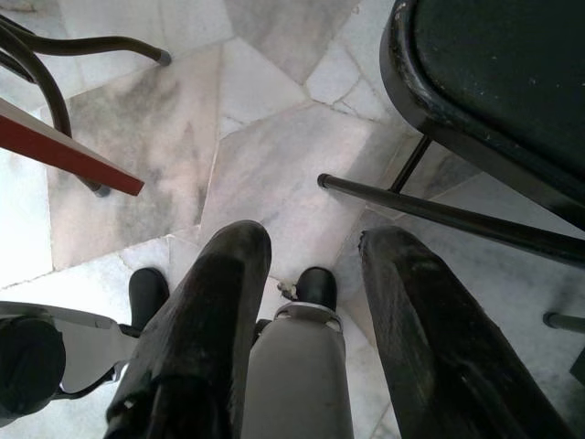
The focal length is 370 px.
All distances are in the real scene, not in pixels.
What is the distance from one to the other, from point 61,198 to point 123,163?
137mm

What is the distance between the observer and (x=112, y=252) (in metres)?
0.68

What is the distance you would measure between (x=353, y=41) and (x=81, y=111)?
20.64 inches

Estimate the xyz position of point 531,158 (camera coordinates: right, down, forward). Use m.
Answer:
(0.144, -0.034, 0.223)

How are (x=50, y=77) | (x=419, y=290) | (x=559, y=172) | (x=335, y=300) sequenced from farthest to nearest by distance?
(x=335, y=300) > (x=50, y=77) > (x=559, y=172) > (x=419, y=290)

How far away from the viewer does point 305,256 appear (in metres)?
0.65

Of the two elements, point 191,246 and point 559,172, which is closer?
point 559,172

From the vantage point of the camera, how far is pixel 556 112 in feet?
0.72

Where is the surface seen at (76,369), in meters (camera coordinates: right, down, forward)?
(-0.228, 0.164, 0.392)

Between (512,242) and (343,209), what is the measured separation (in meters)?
0.35

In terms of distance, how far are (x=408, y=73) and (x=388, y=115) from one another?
0.43 meters

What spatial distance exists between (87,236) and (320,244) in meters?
0.43

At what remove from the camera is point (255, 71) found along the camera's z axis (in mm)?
681

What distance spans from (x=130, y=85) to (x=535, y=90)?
68.1cm

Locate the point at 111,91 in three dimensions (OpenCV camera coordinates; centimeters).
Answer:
(-34.3, -23.3, 70.4)

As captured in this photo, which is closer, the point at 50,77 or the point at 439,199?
the point at 50,77

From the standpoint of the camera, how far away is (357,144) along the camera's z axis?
0.65 meters

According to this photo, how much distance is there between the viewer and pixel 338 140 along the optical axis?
657 mm

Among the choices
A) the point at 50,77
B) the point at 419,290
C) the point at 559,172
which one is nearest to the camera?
the point at 419,290

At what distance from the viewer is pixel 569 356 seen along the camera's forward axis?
59.9 centimetres

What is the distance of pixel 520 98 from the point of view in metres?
0.22

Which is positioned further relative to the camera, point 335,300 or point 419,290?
point 335,300

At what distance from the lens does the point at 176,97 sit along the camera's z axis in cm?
69.2
